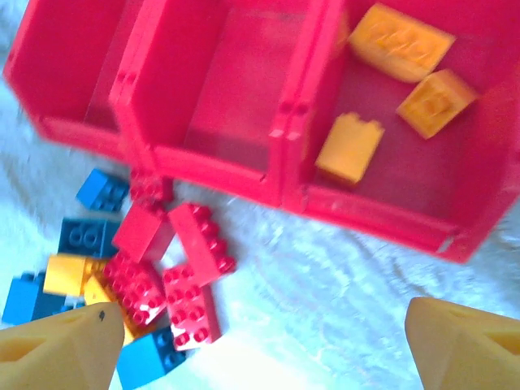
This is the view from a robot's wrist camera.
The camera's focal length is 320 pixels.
Prompt: one word, left or right: which side of the blue brick at (147,359) is the orange-yellow brick at (405,48) on in the picture?
Response: right

Prompt: Which is it in the photo: is the orange-yellow brick at (405,48) up or down from the blue brick at (147,359)?
Response: up

